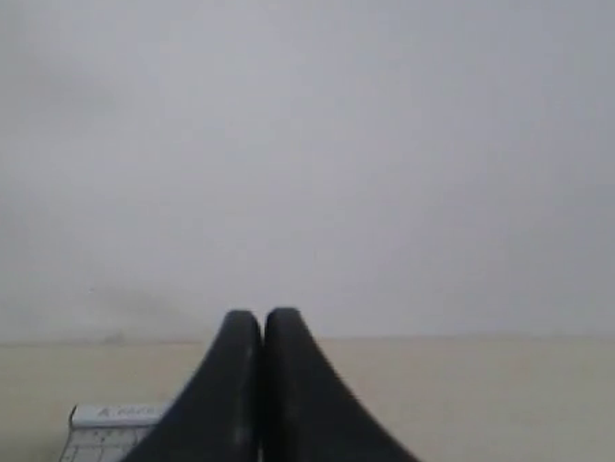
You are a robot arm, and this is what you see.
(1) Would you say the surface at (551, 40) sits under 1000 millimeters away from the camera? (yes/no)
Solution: Yes.
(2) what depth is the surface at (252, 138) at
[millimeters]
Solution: 579 millimeters.
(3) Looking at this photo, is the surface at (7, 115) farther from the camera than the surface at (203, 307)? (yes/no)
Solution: No.
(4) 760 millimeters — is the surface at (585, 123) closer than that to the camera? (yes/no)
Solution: Yes.
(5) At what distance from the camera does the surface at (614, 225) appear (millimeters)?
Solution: 615 millimeters.
